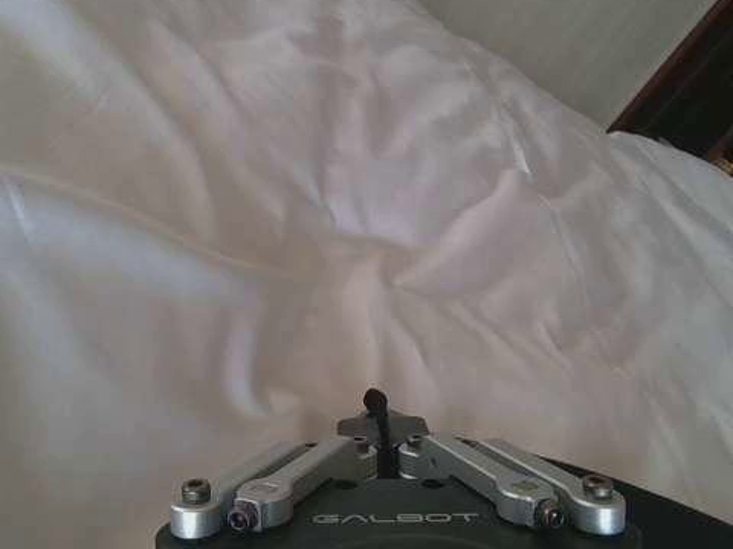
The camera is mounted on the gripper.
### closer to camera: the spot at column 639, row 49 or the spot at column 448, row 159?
The spot at column 448, row 159.

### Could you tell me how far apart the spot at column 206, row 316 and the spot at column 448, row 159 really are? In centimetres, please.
35.6 cm.

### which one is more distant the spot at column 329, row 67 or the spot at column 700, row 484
The spot at column 329, row 67.

